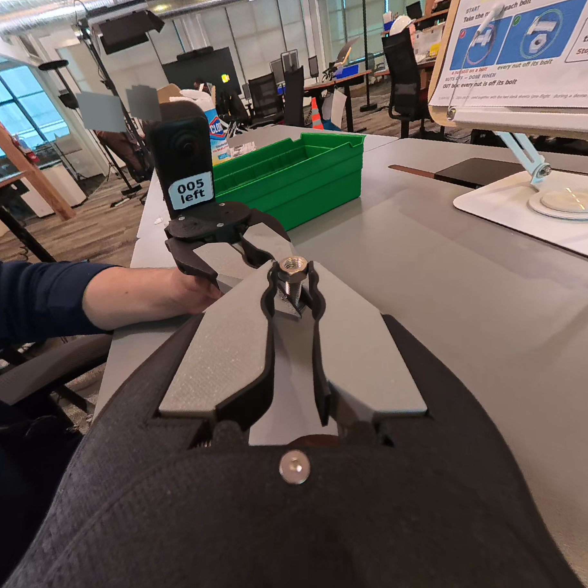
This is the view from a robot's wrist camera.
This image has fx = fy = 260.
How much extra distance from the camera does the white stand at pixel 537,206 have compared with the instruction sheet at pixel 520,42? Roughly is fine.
The white stand at pixel 537,206 sits 8 cm further back.
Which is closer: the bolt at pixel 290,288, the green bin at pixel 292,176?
The bolt is nearer the lens.
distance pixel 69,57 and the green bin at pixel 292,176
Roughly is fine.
Looks like 748 cm.
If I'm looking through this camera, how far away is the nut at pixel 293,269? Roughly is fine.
About 15 cm from the camera.
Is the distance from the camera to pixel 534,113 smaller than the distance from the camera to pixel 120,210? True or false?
True
